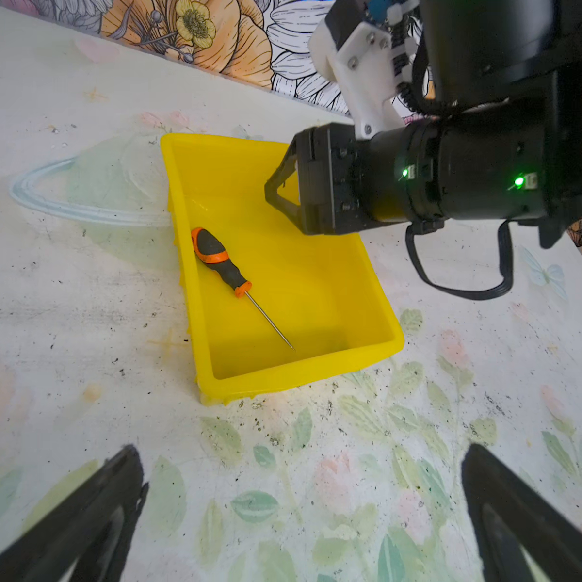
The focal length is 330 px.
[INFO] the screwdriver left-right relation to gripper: Left.
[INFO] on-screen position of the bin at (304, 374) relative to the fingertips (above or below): Above.
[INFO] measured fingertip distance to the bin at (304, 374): 0.149 meters.
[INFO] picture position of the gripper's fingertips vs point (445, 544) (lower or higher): Higher.
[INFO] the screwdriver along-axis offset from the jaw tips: 0.247 meters.
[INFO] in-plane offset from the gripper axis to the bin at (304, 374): Right by 0.002 meters / down by 0.079 meters.
